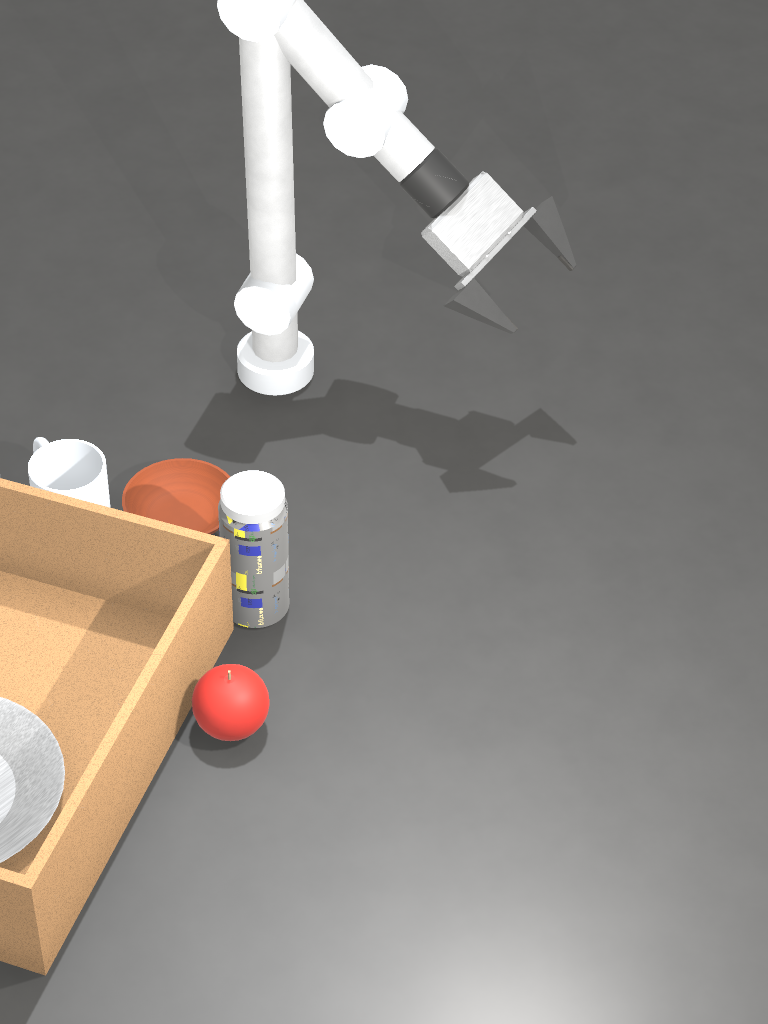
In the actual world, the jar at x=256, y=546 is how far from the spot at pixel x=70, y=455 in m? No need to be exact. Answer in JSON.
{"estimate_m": 0.3}
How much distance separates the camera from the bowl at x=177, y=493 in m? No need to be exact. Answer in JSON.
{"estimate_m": 2.1}
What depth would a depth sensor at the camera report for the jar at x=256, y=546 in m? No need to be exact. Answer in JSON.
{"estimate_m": 1.9}
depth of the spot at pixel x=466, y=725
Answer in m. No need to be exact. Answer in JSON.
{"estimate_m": 1.9}
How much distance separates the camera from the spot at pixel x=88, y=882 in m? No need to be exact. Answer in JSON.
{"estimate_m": 1.7}
